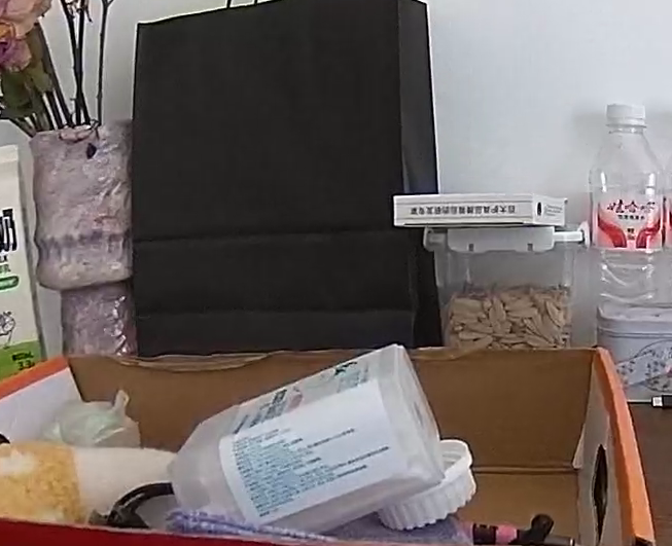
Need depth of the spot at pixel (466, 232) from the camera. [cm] about 54.5cm
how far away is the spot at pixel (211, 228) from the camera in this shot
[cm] about 64.6cm
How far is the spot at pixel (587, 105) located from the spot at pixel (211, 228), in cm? about 33.8cm
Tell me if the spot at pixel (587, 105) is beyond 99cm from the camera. no
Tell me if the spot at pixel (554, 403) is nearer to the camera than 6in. no
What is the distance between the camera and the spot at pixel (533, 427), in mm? about 392mm
